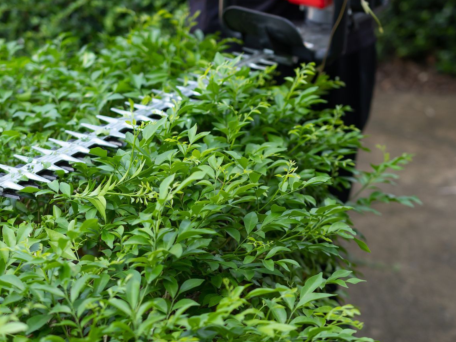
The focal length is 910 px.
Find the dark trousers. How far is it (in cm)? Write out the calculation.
Pixel: (354, 92)
Opposite edges: (343, 202), (360, 48)
Size in the image = √((360 − 343)² + (202 − 48)²) = 155 px
Real size ≈ 32.0 cm
Depth = focal length × real size ÷ size in the image = 910 × 32.0 ÷ 155 = 187.9 cm
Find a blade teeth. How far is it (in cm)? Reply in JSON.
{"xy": [108, 129], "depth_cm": 128.5}
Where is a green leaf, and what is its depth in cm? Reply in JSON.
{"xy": [0, 329], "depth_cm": 91.3}
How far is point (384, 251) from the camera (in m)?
2.46
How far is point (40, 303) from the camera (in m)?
1.01
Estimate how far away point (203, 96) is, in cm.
131.0
